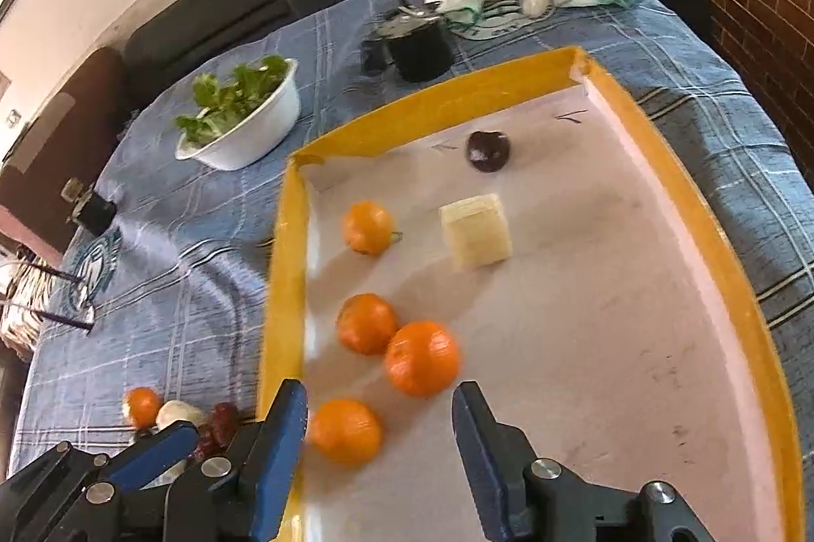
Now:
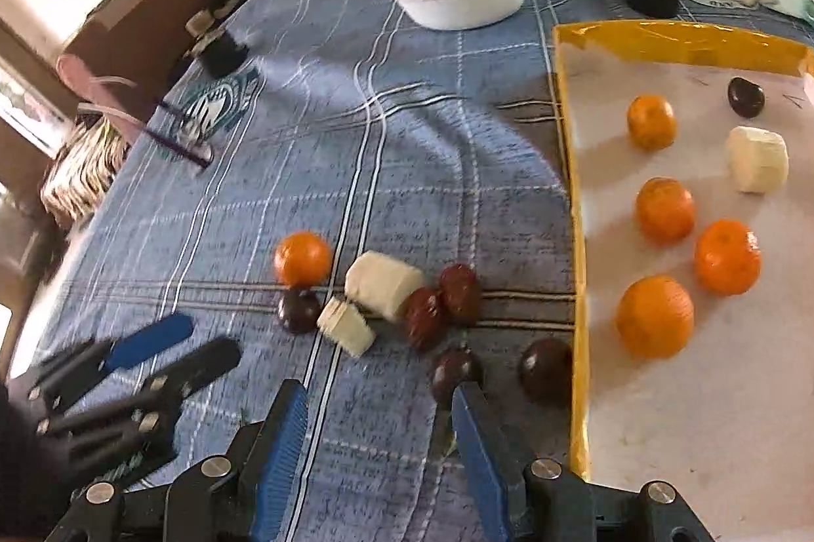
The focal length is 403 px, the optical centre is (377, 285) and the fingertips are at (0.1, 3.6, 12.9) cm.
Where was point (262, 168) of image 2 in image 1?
[123, 327]
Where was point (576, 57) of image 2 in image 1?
[321, 173]
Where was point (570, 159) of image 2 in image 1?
[280, 297]
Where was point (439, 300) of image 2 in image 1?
[211, 433]
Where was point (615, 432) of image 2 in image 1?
[337, 527]
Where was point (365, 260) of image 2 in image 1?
[169, 405]
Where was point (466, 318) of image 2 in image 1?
[228, 444]
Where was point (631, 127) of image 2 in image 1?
[347, 241]
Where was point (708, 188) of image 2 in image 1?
[429, 278]
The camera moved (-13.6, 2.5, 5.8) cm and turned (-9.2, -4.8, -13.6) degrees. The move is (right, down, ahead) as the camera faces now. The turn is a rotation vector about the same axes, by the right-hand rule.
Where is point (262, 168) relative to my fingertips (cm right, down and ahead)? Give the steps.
In image 1: (123, 327)
Lens distortion: too large to triangulate
Estimated depth ≈ 32.5 cm
Right of the camera ≈ -9.9 cm
Down from the camera ≈ -10.1 cm
From the fingertips = (right, down, depth) - fingertips = (-9.9, -10.1, 32.5) - (0.1, 3.6, 12.9) = (-10.0, -13.7, 19.6) cm
Is that point where the fingertips would close? no
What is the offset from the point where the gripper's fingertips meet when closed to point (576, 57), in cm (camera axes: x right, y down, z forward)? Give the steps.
In image 1: (321, 173)
Lens distortion: too large to triangulate
Estimated depth ≈ 23.1 cm
Right of the camera ≈ 14.4 cm
Down from the camera ≈ -16.5 cm
From the fingertips = (right, down, depth) - fingertips = (14.4, -16.5, 23.1) - (0.1, 3.6, 12.9) = (14.3, -20.1, 10.2) cm
Is that point where the fingertips would close? no
